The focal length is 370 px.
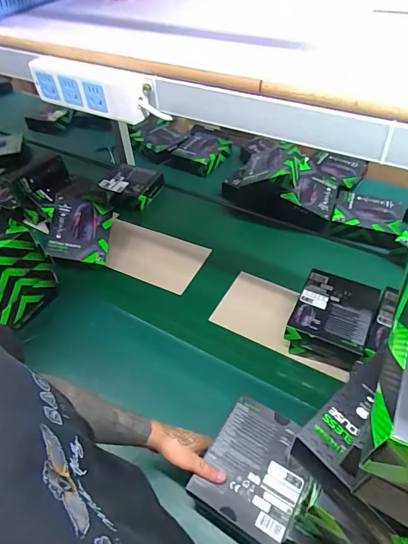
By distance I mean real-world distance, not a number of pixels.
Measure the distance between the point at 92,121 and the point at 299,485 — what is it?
1417mm

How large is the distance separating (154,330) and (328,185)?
2.253 feet

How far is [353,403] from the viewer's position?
0.336 metres

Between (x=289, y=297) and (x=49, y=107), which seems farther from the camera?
(x=49, y=107)

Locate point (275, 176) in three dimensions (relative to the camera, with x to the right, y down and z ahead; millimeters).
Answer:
(204, -271, 1053)

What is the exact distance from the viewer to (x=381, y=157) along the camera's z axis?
0.356 metres

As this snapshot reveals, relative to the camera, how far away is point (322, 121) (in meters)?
0.362

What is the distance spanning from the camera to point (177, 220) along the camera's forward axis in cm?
115.6

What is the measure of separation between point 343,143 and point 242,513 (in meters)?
0.527

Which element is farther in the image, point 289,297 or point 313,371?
point 289,297

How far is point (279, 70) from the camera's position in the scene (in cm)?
47.6

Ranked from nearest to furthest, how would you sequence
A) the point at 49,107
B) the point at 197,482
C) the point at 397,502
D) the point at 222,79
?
the point at 397,502 → the point at 222,79 → the point at 197,482 → the point at 49,107

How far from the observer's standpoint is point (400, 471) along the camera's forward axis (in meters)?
0.185

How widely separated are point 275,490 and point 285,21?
0.822 meters

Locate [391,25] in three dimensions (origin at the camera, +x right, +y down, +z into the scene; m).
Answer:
(0.272, -0.357, 0.537)

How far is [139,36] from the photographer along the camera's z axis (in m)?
0.489

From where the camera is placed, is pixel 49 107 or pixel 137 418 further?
pixel 49 107

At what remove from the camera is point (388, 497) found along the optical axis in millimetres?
217

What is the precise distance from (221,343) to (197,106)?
23.57 inches

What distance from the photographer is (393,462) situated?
0.183 meters

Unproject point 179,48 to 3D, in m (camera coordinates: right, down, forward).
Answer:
(-0.032, -0.298, 0.494)

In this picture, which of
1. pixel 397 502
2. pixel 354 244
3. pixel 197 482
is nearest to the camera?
pixel 397 502

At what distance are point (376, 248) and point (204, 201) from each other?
0.538 m
